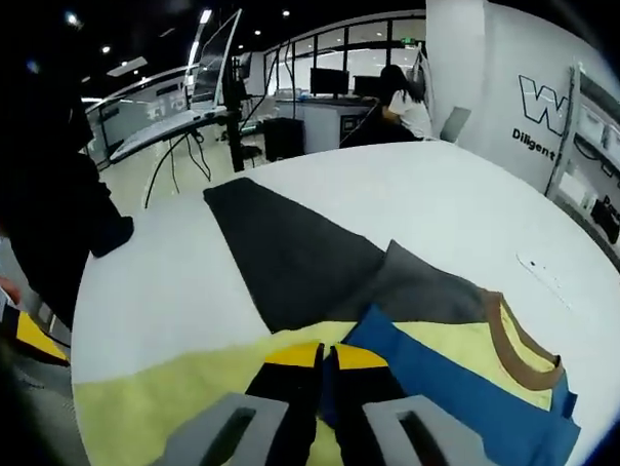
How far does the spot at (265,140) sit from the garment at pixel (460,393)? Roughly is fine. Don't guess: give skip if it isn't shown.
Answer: Somewhere around 259 cm.
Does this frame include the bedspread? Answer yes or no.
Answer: no
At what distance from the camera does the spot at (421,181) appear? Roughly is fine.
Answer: Approximately 37 cm.
